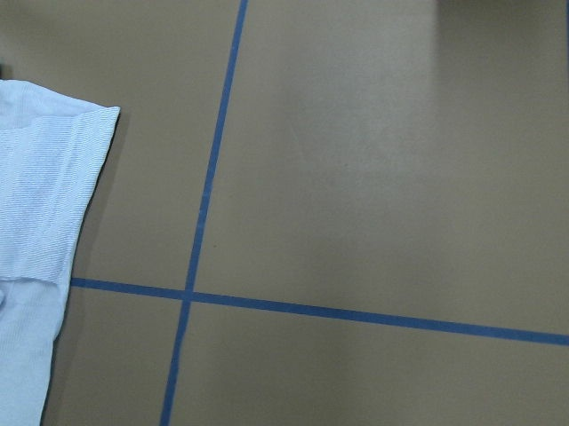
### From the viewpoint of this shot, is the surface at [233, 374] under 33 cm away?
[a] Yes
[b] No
[b]

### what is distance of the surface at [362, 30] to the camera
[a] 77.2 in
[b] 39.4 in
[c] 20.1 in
[c]

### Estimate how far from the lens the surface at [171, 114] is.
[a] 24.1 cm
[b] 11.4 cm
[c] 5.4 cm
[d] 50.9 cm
[d]

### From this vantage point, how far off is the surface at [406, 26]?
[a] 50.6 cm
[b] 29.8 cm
[a]

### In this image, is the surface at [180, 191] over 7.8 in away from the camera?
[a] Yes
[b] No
[a]

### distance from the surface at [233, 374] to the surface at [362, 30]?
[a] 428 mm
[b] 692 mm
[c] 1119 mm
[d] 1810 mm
[a]

